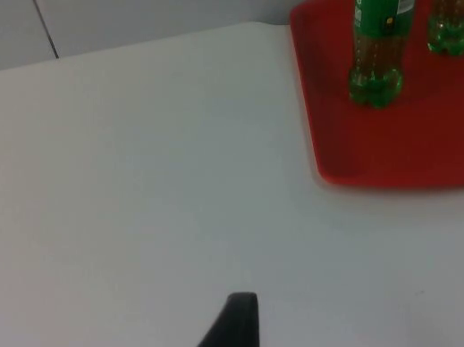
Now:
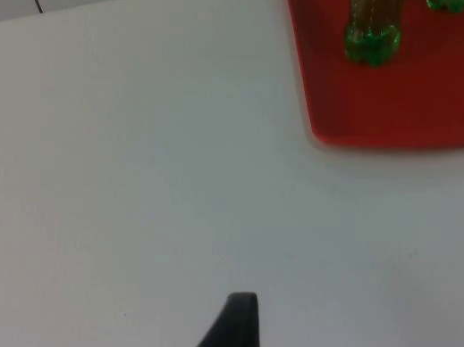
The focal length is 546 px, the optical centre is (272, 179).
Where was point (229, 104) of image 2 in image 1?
[237, 145]
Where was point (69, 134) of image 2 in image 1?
[82, 175]
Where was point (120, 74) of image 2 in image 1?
[132, 117]
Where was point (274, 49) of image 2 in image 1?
[280, 92]
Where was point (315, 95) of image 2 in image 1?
[320, 137]
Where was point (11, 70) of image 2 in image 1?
[26, 113]
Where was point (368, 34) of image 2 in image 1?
[372, 78]
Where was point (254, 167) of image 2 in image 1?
[261, 207]
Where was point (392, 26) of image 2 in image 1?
[394, 70]
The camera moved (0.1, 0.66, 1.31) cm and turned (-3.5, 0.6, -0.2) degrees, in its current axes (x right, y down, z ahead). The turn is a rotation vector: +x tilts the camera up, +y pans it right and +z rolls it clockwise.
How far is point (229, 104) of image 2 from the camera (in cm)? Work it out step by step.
In image 1: (237, 145)
Lens distortion: small
With the camera's turn undone = (237, 145) rotated by (3.5, -0.6, 0.2) degrees = (231, 111)
Parallax in y = 111 − 104 = 7 px, too small to triangulate
Depth by eye ≈ 58.4 cm
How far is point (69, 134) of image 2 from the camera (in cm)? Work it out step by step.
In image 1: (82, 175)
Lens distortion: small
With the camera's turn undone = (82, 175) rotated by (3.5, -0.6, 0.2) degrees = (75, 141)
Parallax in y = 141 − 134 = 7 px, too small to triangulate
Depth by eye ≈ 56.4 cm
